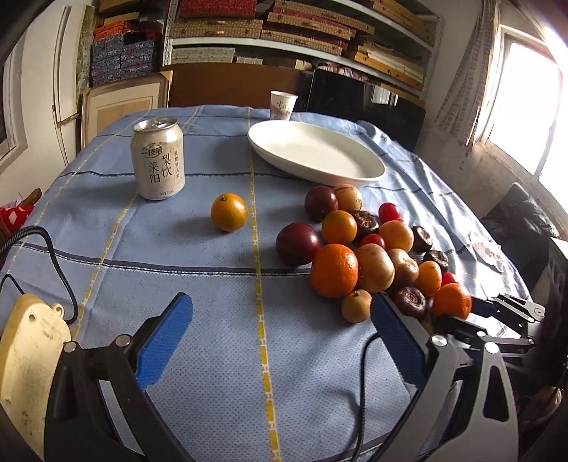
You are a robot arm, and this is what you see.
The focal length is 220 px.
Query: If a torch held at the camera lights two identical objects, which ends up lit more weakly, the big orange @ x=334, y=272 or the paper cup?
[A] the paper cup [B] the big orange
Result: A
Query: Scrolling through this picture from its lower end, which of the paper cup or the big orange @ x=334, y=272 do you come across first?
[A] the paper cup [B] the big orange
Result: B
